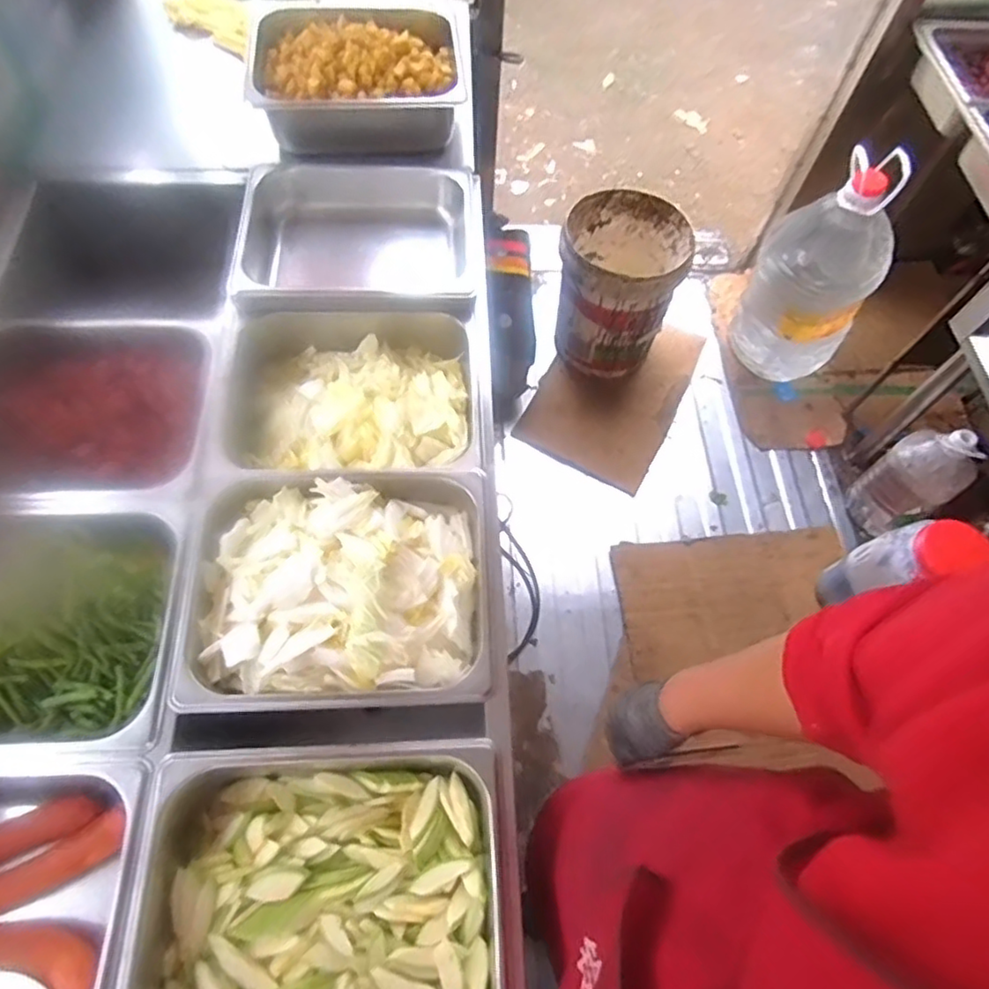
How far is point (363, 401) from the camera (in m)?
0.79
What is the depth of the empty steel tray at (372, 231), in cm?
93.9
